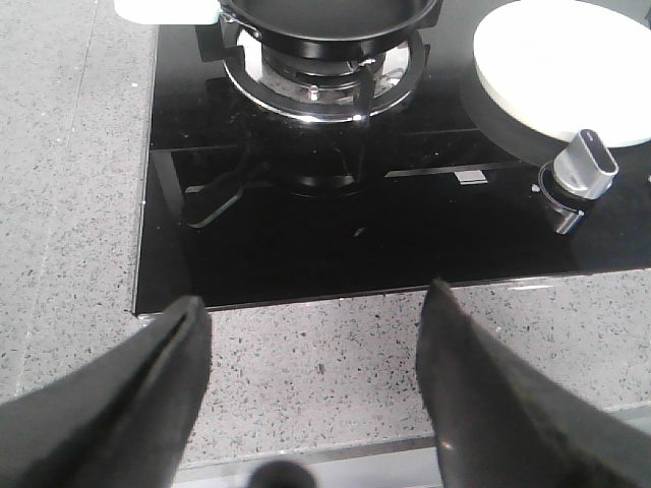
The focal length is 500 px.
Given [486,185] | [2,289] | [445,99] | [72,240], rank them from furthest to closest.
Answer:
[445,99] → [486,185] → [72,240] → [2,289]

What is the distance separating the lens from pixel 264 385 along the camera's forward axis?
284 millimetres

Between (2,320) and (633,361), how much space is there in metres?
0.381

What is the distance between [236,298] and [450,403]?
22.9cm

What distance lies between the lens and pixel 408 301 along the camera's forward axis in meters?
0.319

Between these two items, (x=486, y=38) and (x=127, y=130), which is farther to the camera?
(x=486, y=38)

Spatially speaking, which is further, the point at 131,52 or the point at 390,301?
the point at 131,52

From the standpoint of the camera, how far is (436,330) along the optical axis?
110 mm

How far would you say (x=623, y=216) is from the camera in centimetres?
36.2

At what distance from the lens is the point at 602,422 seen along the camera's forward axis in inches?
2.73

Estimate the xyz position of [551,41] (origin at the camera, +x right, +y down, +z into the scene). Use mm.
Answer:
(211, -169, 470)

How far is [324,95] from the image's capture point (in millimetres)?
405

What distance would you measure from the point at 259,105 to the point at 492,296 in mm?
230

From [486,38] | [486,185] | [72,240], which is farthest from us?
[486,38]

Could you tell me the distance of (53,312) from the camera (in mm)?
306

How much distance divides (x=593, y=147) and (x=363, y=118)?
0.547 ft

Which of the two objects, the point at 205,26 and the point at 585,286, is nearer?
the point at 585,286

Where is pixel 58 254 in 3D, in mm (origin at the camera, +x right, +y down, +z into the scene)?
(-175, 22, 329)

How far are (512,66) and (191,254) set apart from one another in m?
0.322

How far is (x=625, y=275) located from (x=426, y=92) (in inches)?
8.20

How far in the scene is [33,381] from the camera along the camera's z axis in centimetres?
28.3

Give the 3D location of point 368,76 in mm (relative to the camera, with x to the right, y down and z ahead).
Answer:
(34, -115, 396)

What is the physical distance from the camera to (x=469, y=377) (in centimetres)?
9.2
